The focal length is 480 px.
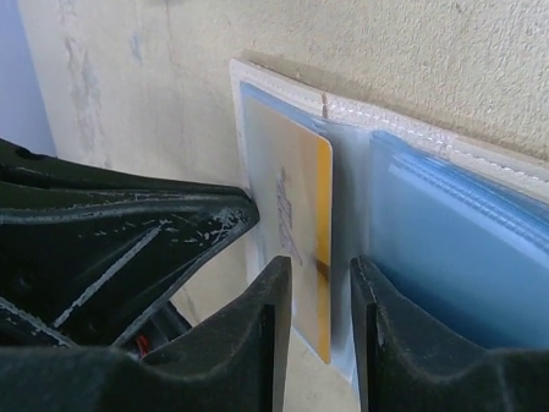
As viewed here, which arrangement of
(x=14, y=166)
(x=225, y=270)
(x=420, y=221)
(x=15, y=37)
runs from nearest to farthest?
1. (x=420, y=221)
2. (x=14, y=166)
3. (x=225, y=270)
4. (x=15, y=37)

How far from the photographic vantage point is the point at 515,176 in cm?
9.7

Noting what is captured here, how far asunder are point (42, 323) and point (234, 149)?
95mm

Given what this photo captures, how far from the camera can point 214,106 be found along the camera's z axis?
210 millimetres

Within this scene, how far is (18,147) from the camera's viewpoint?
176 millimetres

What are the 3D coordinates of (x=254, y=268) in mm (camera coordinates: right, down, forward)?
(-8, 28, 217)

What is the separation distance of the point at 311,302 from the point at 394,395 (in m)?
0.11

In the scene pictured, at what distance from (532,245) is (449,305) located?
1.25 inches

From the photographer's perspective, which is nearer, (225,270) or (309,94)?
(309,94)

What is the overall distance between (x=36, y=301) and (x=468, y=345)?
0.14 metres

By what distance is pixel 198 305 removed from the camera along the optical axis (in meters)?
0.31

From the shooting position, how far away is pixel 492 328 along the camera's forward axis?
4.21 inches

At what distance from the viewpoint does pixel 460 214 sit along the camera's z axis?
0.352 ft

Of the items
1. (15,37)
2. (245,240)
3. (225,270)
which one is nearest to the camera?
(245,240)

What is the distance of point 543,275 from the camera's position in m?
0.09

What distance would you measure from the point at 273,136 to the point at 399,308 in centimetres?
8.4

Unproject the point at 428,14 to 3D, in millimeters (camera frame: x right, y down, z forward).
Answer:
(35, -43, 106)

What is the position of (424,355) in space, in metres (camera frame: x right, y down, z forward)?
(0.023, 0.023, 0.073)

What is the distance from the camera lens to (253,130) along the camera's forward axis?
176 mm

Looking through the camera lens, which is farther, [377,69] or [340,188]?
[340,188]

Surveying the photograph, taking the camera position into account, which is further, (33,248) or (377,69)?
(33,248)

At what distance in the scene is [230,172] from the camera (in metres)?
0.21

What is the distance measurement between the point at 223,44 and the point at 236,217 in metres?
0.07
